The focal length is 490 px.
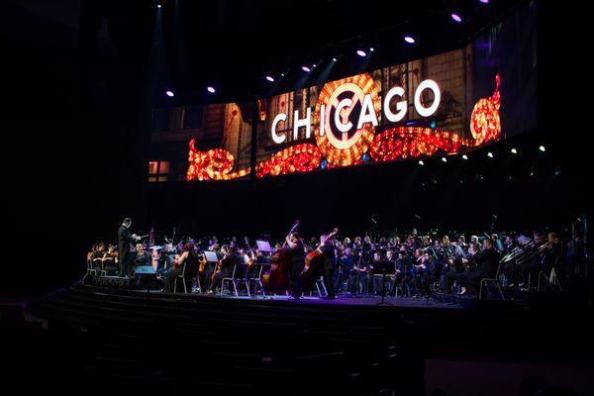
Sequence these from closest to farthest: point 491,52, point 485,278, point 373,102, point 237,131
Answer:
point 485,278, point 491,52, point 373,102, point 237,131

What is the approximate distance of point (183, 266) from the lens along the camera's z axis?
11.2 m

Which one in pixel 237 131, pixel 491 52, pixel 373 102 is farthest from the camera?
pixel 237 131

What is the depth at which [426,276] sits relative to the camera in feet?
39.8

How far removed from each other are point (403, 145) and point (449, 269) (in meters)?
3.64

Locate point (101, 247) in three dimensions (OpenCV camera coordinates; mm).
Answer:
(-5779, 1478, 14609)

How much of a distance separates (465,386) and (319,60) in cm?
1254

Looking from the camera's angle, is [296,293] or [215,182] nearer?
[296,293]

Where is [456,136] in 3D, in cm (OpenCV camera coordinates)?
(398, -154, 1230)

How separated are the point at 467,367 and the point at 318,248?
13.1 ft

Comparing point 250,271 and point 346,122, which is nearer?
point 250,271

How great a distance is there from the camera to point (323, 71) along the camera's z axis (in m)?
16.6

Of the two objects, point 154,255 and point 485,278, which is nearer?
point 485,278

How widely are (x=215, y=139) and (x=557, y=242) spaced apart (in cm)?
1236

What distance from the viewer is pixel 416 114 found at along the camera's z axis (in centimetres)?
1323

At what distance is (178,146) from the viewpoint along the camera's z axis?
18.7 metres

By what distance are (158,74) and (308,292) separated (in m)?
10.9

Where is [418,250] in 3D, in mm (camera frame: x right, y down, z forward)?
(3078, 1344, 12547)

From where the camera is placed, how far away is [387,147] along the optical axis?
1391cm

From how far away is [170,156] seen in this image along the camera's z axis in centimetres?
1872

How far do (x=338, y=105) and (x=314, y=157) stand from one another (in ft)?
6.02

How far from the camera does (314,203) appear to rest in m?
18.2

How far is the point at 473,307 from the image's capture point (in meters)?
8.61
